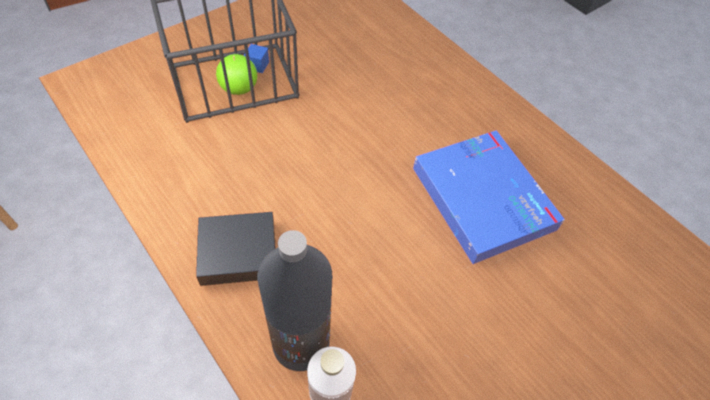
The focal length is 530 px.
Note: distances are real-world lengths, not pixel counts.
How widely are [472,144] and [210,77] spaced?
0.566 meters

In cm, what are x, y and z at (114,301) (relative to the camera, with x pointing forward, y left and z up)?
(154.2, 70.1, -29.4)

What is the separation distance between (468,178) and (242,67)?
48.9 centimetres

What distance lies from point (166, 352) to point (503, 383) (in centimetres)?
101.5

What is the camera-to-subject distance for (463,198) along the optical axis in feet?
3.077

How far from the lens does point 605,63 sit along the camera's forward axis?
2256mm

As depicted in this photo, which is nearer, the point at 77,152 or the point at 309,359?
the point at 309,359

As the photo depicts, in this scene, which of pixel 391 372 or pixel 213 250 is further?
pixel 213 250

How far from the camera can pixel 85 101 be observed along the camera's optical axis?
42.05 inches

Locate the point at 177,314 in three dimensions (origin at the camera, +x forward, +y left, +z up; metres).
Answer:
(1.530, 0.514, -0.331)

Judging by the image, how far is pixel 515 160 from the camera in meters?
0.993

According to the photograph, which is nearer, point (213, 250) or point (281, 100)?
point (213, 250)

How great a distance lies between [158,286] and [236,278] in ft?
2.745

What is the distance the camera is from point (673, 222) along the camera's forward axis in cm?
98.0

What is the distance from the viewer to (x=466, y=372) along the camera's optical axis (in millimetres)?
803

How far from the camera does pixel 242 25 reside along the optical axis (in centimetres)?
122.7

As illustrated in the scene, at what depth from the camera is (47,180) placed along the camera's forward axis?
176.5cm
